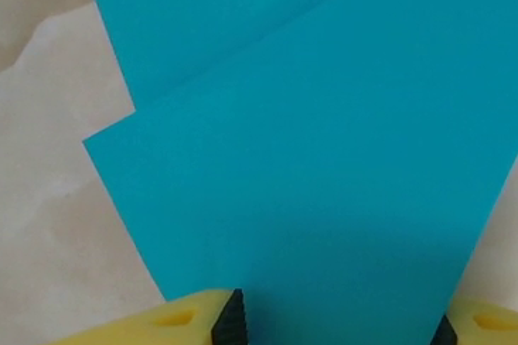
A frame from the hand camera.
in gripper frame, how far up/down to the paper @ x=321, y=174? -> Shift 21 millimetres up.
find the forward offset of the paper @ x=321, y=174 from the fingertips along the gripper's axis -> Something like 12 millimetres.
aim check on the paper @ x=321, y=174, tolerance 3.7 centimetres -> yep
